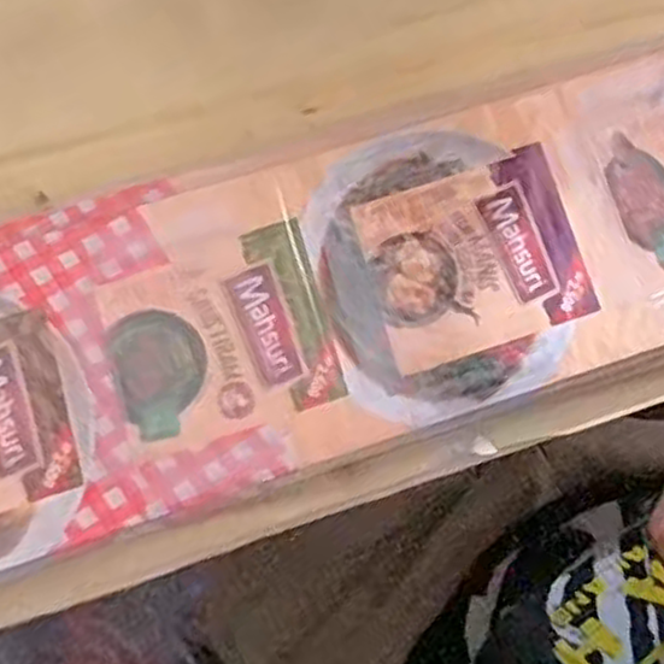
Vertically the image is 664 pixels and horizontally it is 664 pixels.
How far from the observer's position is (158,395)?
36.7 cm

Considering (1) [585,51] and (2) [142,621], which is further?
(2) [142,621]

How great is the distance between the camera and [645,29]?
36.4cm

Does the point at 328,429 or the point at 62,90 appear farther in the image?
the point at 62,90

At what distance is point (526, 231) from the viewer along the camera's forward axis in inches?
13.88

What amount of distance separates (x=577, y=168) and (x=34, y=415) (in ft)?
0.795

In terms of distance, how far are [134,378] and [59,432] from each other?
3.4 cm

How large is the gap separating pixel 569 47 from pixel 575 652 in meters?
0.267

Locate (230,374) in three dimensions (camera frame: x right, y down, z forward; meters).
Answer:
(-0.039, 0.016, 0.365)

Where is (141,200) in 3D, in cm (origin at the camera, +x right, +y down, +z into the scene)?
(-7.9, -5.7, 37.8)

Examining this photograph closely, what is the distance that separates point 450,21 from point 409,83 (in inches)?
1.52

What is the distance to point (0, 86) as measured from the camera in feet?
1.339

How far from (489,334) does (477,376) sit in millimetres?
18

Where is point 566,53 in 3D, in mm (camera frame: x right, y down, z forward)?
(106, -126, 367)

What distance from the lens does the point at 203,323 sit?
0.369 meters

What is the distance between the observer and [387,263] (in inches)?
14.20

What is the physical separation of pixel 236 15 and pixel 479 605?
32.8 centimetres

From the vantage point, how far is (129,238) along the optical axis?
375mm

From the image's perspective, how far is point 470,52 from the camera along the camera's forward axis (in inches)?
14.86

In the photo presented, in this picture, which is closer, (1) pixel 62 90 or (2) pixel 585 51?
(2) pixel 585 51

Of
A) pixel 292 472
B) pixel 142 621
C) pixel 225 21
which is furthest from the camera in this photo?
pixel 142 621

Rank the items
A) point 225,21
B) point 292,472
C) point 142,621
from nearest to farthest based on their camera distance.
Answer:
point 292,472 → point 225,21 → point 142,621

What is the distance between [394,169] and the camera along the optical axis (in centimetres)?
36.2
